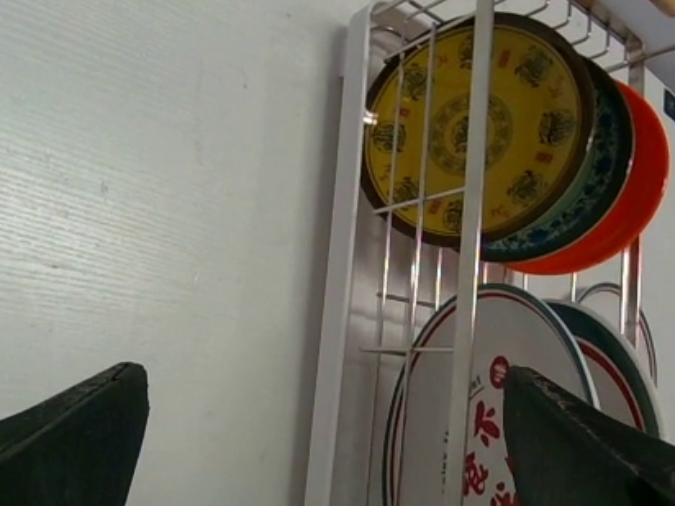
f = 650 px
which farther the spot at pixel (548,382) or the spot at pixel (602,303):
spot at pixel (602,303)
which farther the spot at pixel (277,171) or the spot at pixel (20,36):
spot at pixel (277,171)
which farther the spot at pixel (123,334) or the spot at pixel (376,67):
spot at pixel (376,67)
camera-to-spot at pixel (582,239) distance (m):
0.416
